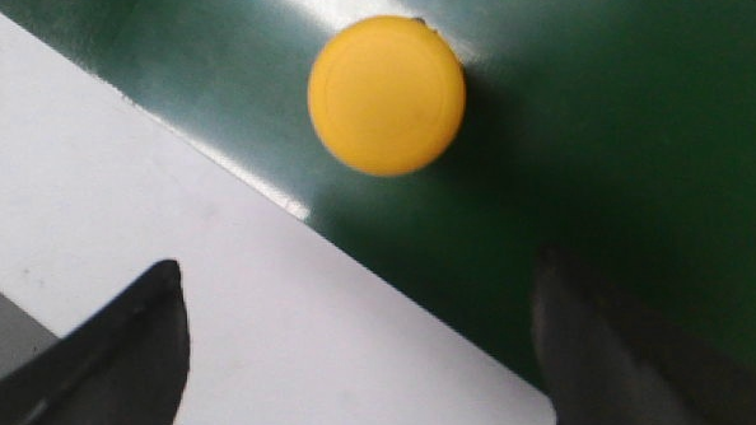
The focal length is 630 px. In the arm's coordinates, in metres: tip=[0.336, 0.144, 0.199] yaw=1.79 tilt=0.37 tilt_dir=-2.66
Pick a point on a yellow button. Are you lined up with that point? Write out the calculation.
Yellow button: at (386, 82)
Where the gripper would land: (396, 217)
Gap right in the picture ≈ 0.003 m
Gap up in the picture ≈ 0.043 m
Picture right, in the arm's axes = (cos(yaw), sin(yaw)) = (cos(1.79), sin(1.79)) = (-0.217, 0.976)
Picture up, in the arm's axes = (-sin(yaw), cos(yaw)) = (-0.976, -0.217)
Move = gap right × picture right + gap up × picture up = 0.003 × (-0.217, 0.976) + 0.043 × (-0.976, -0.217) = (-0.043, -0.006) m
New position = tip + move = (0.336, 0.144) + (-0.043, -0.006) = (0.293, 0.138) m
Distance to move = √((-0.043)² + (-0.006)²) = 0.043 m
Lined up (within 0.02 m)? 0.043 ≥ 0.02, so no
